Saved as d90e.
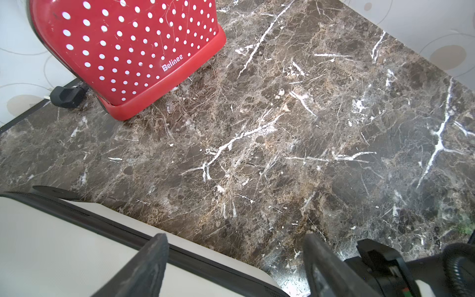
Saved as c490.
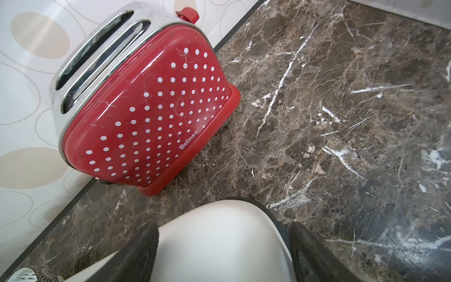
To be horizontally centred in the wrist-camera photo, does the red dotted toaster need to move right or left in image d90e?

Right

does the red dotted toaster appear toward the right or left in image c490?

Left

